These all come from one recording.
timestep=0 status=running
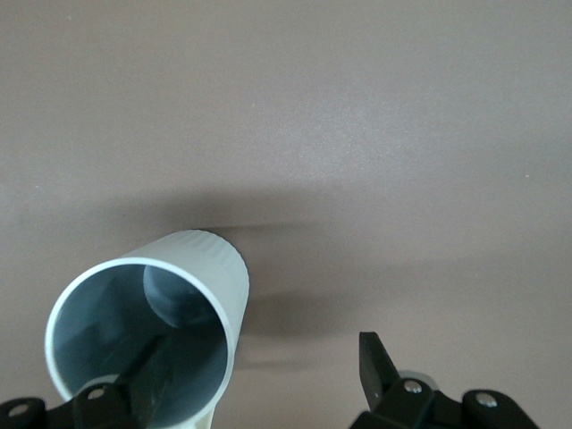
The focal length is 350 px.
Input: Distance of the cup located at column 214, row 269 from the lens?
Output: approx. 18.0 cm
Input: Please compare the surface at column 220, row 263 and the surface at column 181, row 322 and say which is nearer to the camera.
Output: the surface at column 220, row 263
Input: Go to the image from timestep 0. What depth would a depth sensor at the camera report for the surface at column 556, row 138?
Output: approx. 22.6 cm
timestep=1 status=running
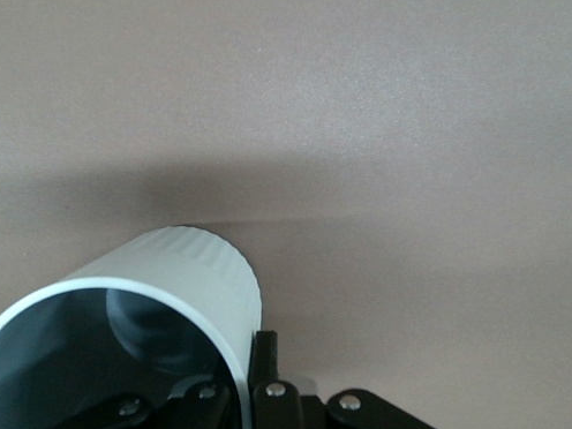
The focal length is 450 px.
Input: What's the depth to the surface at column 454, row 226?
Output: approx. 21.2 cm
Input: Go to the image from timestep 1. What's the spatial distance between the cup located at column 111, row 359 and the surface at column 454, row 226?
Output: approx. 17.1 cm
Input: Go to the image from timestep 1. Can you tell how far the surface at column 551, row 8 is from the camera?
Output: approx. 19.7 cm
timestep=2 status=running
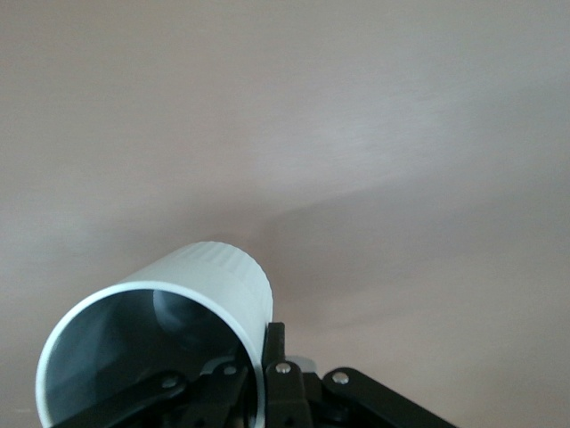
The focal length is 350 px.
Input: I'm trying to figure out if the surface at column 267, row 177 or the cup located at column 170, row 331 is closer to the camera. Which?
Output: the cup located at column 170, row 331
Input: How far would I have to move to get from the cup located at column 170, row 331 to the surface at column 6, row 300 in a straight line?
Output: approx. 18.7 cm
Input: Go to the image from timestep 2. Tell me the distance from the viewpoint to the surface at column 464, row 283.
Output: approx. 29.0 cm
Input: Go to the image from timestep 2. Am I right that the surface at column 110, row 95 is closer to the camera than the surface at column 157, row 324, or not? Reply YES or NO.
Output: NO
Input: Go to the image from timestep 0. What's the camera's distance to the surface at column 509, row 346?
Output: approx. 24.4 cm
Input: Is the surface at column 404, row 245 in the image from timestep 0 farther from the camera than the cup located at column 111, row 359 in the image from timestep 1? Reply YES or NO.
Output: YES
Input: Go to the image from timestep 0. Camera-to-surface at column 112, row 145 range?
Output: approx. 22.9 cm
